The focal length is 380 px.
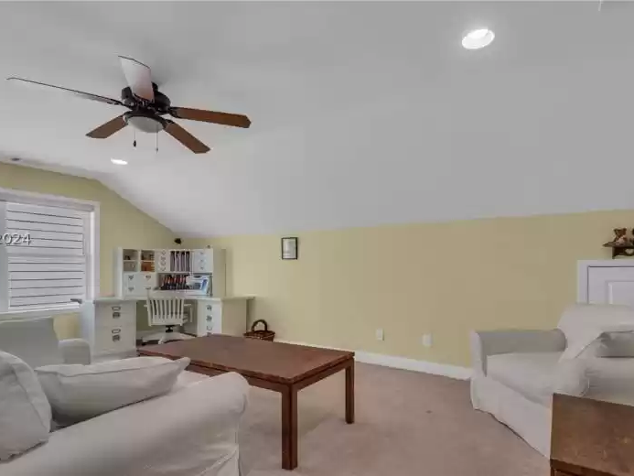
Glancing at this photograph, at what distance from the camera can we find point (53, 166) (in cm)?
463

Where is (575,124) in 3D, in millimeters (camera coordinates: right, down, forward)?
(1854, -808, 2726)

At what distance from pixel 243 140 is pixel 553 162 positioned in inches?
107

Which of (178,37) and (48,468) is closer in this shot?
(48,468)

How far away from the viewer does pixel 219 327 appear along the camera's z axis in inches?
204

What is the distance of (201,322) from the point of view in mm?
5520

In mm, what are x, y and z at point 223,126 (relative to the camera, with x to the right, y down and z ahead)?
(-814, -971, 3354)

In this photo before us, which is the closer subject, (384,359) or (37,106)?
(37,106)

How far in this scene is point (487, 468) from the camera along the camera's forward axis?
2.14m

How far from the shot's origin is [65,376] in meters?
1.30

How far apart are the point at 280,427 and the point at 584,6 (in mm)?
3005

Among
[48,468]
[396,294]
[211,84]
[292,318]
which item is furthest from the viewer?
[292,318]

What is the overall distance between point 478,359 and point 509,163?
162 centimetres

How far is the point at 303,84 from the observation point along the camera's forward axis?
2.56m

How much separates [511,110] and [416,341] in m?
2.49

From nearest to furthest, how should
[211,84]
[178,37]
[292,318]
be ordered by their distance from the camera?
[178,37]
[211,84]
[292,318]

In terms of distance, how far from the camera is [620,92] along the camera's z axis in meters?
2.44

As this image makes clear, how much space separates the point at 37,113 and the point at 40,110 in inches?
4.2

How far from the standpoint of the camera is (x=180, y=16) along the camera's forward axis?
6.04 ft

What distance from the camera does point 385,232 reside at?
4.38 meters

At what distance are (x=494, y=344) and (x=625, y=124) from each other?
1796mm

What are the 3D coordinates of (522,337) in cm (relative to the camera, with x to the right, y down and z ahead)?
(159, 76, 294)

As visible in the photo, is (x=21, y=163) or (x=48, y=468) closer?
(x=48, y=468)
